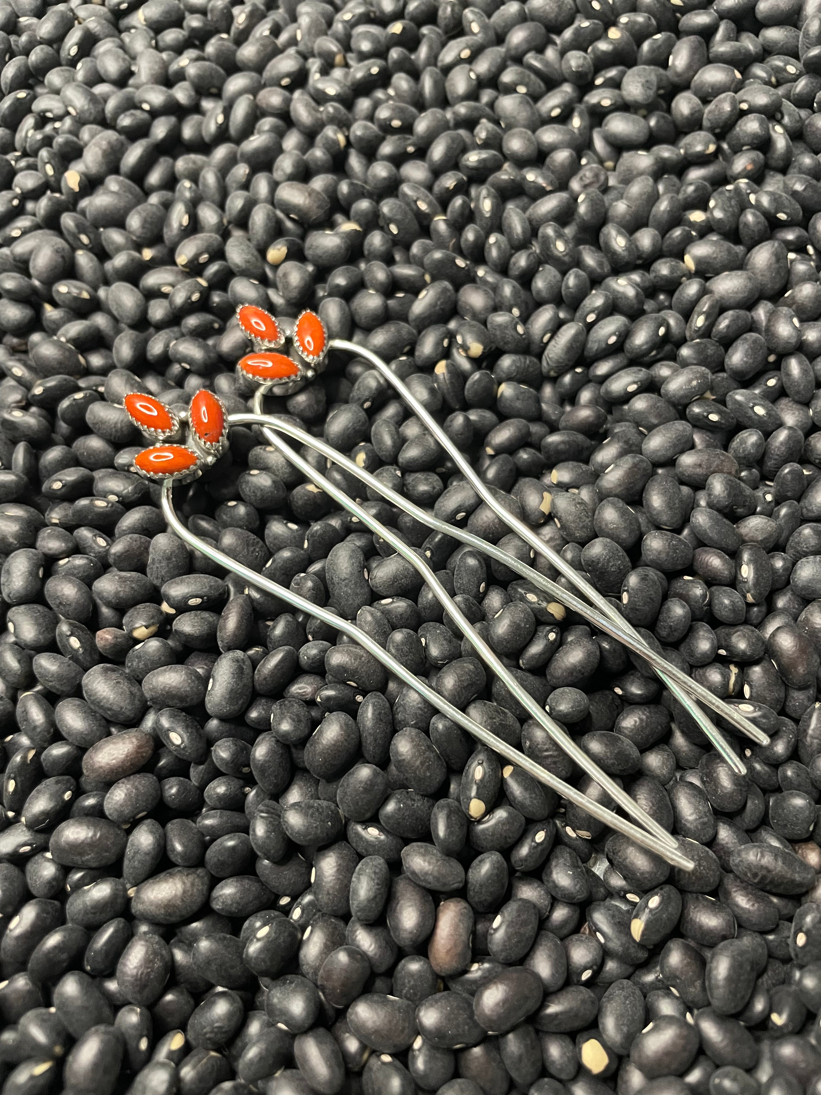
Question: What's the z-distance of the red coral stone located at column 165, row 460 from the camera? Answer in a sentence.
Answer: The range from the camera to the red coral stone located at column 165, row 460 is 157 millimeters.

